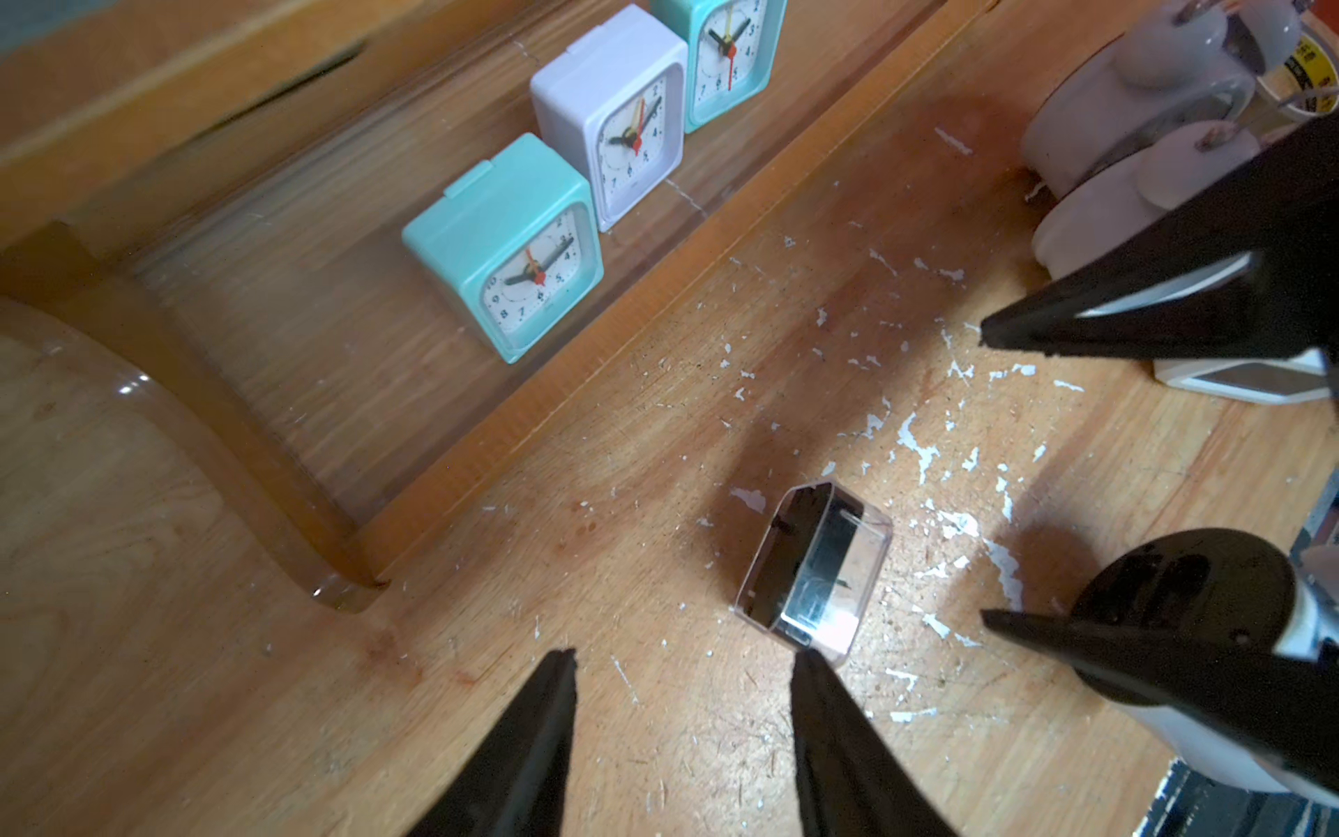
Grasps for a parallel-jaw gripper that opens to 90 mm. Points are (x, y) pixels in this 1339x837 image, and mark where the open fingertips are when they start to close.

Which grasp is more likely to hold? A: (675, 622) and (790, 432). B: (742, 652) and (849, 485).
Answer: B

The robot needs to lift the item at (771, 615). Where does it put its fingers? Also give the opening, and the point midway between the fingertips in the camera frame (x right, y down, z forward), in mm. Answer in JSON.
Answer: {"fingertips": [[743, 518], [873, 608]], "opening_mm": 65, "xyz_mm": [55, 62, 197]}

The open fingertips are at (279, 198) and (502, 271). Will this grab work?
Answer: No

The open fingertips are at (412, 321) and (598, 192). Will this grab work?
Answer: Yes

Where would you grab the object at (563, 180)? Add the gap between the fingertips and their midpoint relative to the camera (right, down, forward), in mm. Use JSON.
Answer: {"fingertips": [[407, 216], [614, 302]], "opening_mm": 87, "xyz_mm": [-66, -55, 187]}

